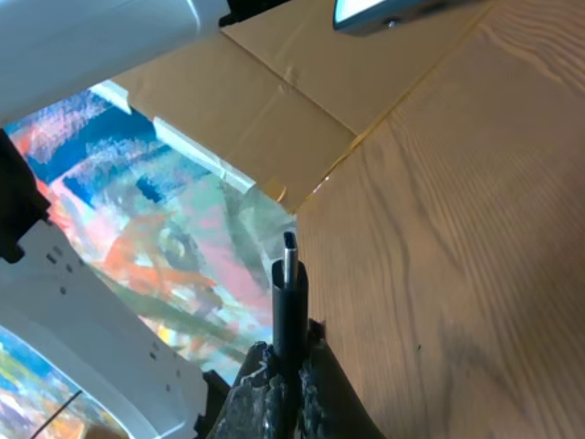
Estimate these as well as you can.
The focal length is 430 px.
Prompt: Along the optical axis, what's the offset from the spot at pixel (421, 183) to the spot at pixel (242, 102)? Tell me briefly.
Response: About 22.9 centimetres further away.

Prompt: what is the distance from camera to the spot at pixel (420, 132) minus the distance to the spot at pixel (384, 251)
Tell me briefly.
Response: It's 9.5 centimetres deeper.

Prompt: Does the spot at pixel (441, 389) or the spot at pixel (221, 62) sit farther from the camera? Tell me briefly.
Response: The farther one is the spot at pixel (221, 62).

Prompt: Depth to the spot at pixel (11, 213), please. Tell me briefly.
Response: Roughly 26.2 centimetres.

